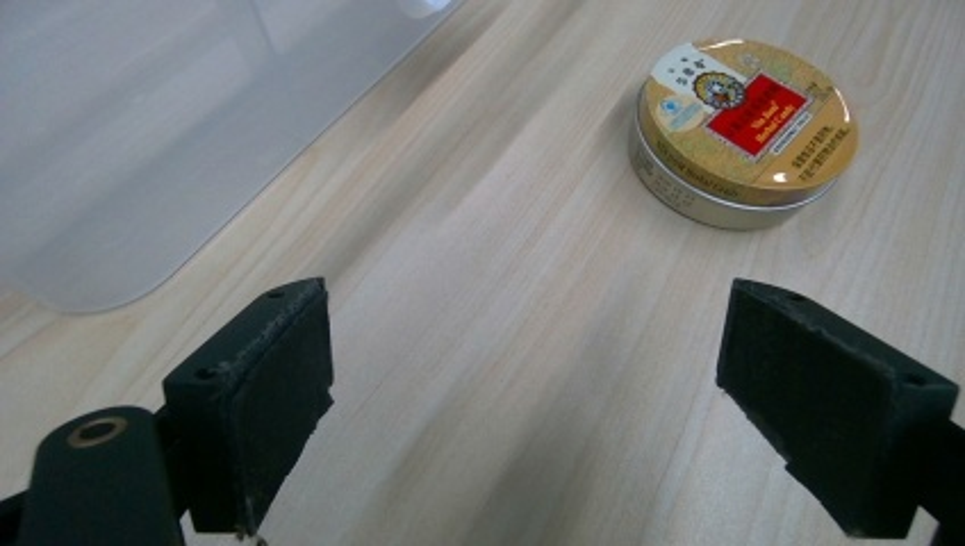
In reality, the small round tin at column 745, row 128 is 2.6 in wide.
In camera coordinates, the small round tin at column 745, row 128 has a depth of 6.3 in.
